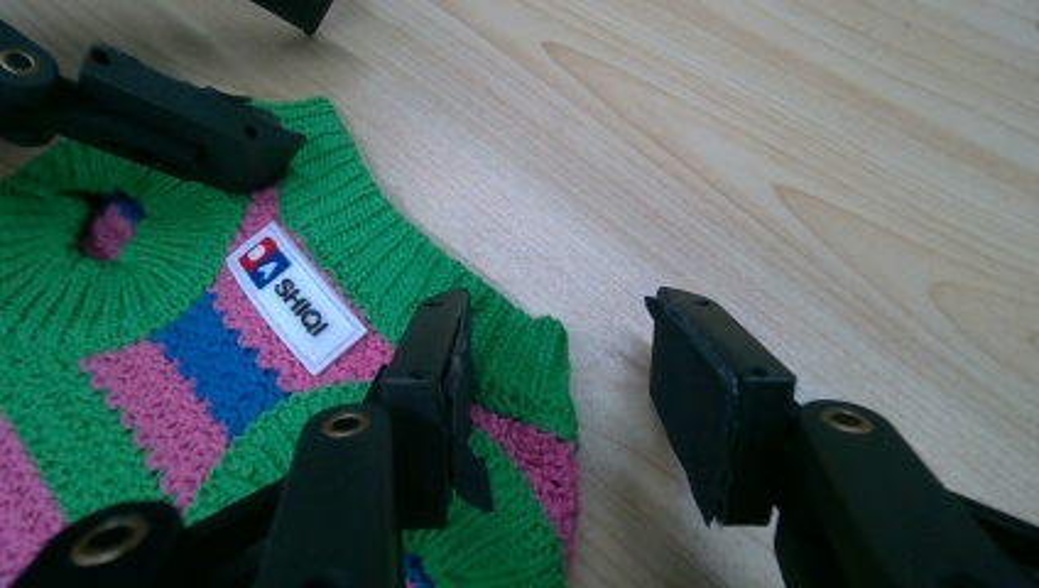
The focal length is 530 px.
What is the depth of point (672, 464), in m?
0.105
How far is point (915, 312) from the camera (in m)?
0.116
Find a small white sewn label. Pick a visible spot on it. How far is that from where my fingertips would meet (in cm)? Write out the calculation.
Where the fingertips would meet: pixel (560, 324), depth ≈ 11.2 cm
Small white sewn label: pixel (295, 295), depth ≈ 10.2 cm
Ahead = object depth - fingertip depth = 10.2 - 11.2 = -1.0 cm
Right of the fingertips ≈ -5.2 cm
Down from the fingertips ≈ -0.6 cm
Straight-line distance = √(ahead² + right² + down²) = √((-1.0)² + (-5.2)² + (-0.6)²) = 5.3 cm
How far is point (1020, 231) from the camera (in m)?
0.122
